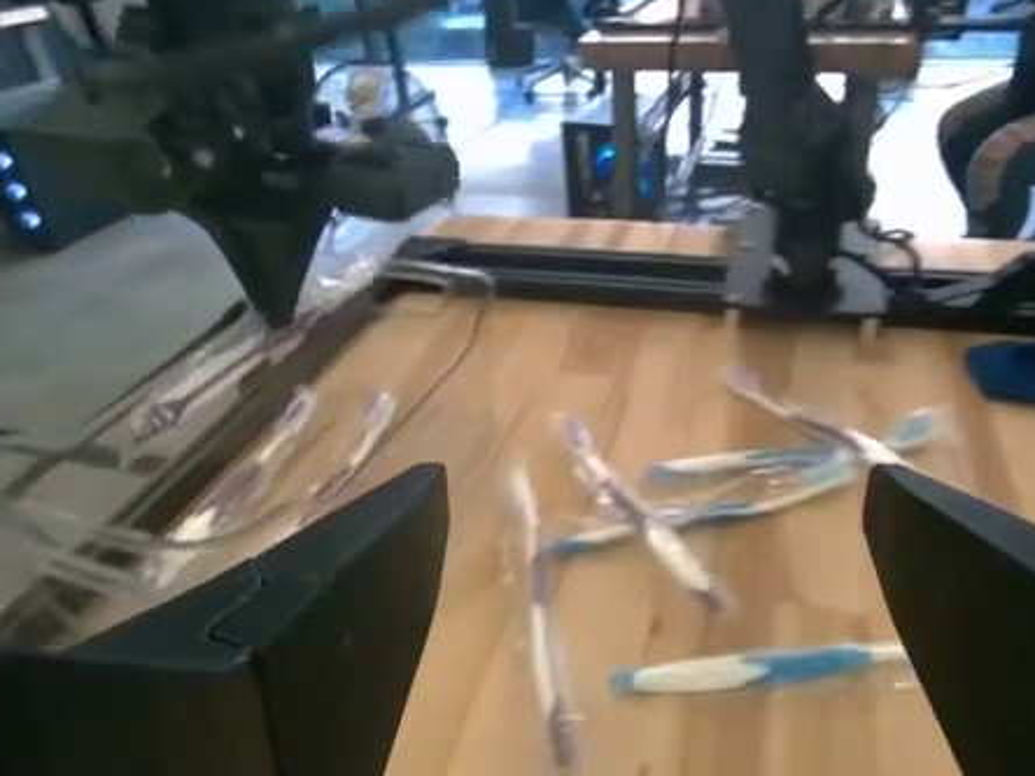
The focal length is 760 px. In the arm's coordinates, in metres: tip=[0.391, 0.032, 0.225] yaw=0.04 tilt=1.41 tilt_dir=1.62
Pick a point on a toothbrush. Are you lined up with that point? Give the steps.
Toothbrush: pixel (749, 669)
Where the gripper would land, going straight down: below the picture
Offset right in the picture ≈ 0.044 m
Offset up in the picture ≈ 0.145 m
Picture right, in the arm's axes = (cos(yaw), sin(yaw)) = (cos(0.04), sin(0.04)) = (0.999, 0.040)
Picture up, in the arm's axes = (-sin(yaw), cos(yaw)) = (-0.040, 0.999)
Move = offset right × picture right + offset up × picture up = 0.044 × (0.999, 0.040) + 0.145 × (-0.040, 0.999) = (0.038, 0.147) m
New position = tip + move = (0.391, 0.032) + (0.038, 0.147) = (0.429, 0.179) m
Distance to move = √(0.038² + 0.147²) = 0.152 m
Lined up (within 0.02 m)? 0.152 ≥ 0.02, so no
